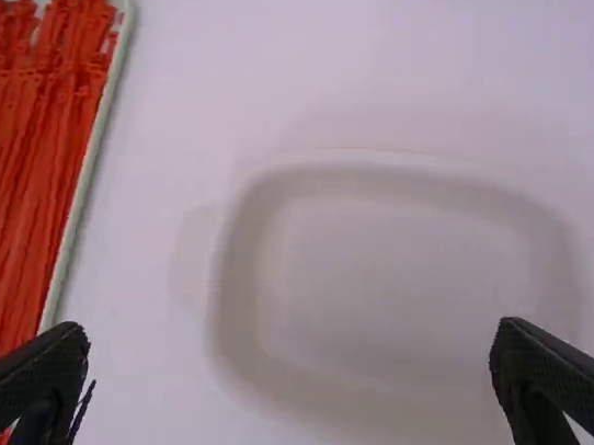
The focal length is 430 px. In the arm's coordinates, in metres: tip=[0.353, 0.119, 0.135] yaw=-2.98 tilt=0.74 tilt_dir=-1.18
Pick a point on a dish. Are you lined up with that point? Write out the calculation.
Dish: pixel (398, 247)
Spot straight below the gripper: (352, 318)
Error right in the image: about 0.030 m
Error up in the image: about 0.041 m
Image right, in the arm's axes = (cos(yaw), sin(yaw)) = (cos(-2.98), sin(-2.98)) = (-0.987, -0.161)
Image up, in the arm's axes = (-sin(yaw), cos(yaw)) = (0.161, -0.987)
Move = error right * image right + error up * image up = 0.030 * (-0.987, -0.161) + 0.041 * (0.161, -0.987) = (-0.023, -0.045) m
New position = tip + move = (0.353, 0.119) + (-0.023, -0.045) = (0.330, 0.074) m
Distance to move = sqrt((-0.023)^2 + (-0.045)^2) = 0.051 m
Lined up (within 0.02 m)? 0.051 >= 0.02, so no
